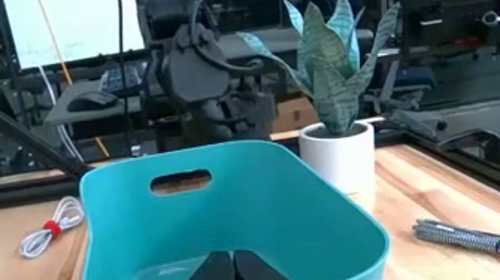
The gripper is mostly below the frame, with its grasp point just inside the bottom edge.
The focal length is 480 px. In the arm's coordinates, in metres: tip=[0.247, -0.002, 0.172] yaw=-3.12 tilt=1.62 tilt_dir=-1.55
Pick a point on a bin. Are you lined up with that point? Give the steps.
Bin: pixel (224, 201)
Spot straight below the gripper: below the image
Offset right in the image ≈ 0.008 m
Offset up in the image ≈ 0.344 m
Image right, in the arm's axes = (cos(yaw), sin(yaw)) = (cos(-3.12), sin(-3.12)) = (-1.000, -0.022)
Image up, in the arm's axes = (-sin(yaw), cos(yaw)) = (0.022, -1.000)
Move = offset right × image right + offset up × image up = 0.008 × (-1.000, -0.022) + 0.344 × (0.022, -1.000) = (0.000, -0.344) m
Goal = tip + move = (0.247, -0.002) + (0.000, -0.344) = (0.247, -0.346) m
Distance to move = √(0.000² + (-0.344)²) = 0.344 m
Lined up (within 0.02 m)? 0.344 ≥ 0.02, so no
